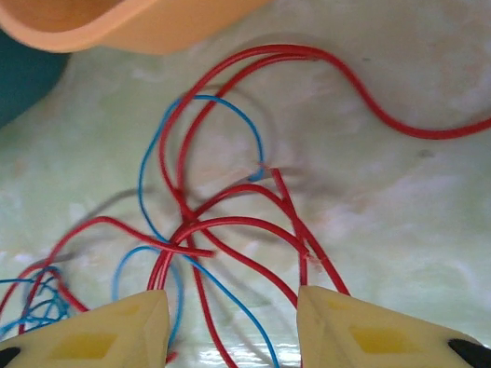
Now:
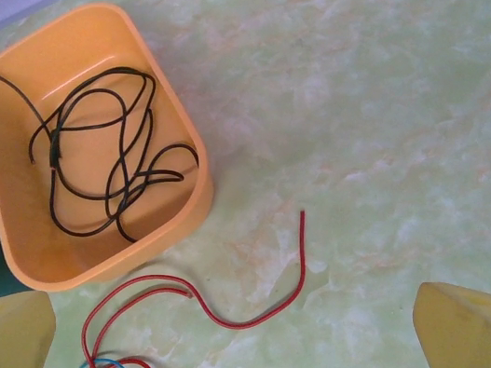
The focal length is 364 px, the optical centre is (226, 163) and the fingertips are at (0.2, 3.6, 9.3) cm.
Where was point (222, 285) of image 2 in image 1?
[398, 73]
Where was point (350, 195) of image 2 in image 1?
out of view
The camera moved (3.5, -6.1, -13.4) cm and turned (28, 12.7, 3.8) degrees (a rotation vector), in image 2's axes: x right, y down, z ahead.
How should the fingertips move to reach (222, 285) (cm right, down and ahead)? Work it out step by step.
Match in image 1: (398, 73)
Lens distortion: small
Without the rotation = (398, 73) rotated by (-28, -12.7, -3.8) degrees = (306, 247)
Disparity in x = 306 - 222 = 84 px
Pixels from centre = 306 - 226 = 80 px
Depth = (focal length * move right - pixels from centre * move ahead) / disparity = (364 * 3.5 - 80 * (-13.4)) / 84 = (1274 - (-1072)) / 84 = 2346 / 84 = 27.9 cm
Right of the camera = (x - centre x) * depth / focal length = (222 - 226) * 27.9 / 364 = -0.3 cm
Down from the camera = (y - centre y) * depth / focal length = (285 - 163) * 27.9 / 364 = 9.4 cm
From the fingertips = (right, down, depth) - fingertips = (-0.3, 9.4, 27.9) - (0.2, 3.6, 9.3) = (-0.5, 5.8, 18.6) cm
Between the fingers? no
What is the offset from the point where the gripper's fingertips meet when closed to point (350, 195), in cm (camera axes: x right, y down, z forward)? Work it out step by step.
Match in image 1: out of view, so can't triangulate
Depth by eye: about 28.4 cm
Right of the camera = (x - centre x) * depth / focal length = (350 - 226) * 28.4 / 364 = 9.7 cm
Down from the camera = (y - centre y) * depth / focal length = (195 - 163) * 28.4 / 364 = 2.5 cm
From the fingertips = (right, down, depth) - fingertips = (9.7, 2.5, 28.4) - (0.2, 3.6, 9.3) = (9.5, -1.1, 19.1) cm
Between the fingers? no
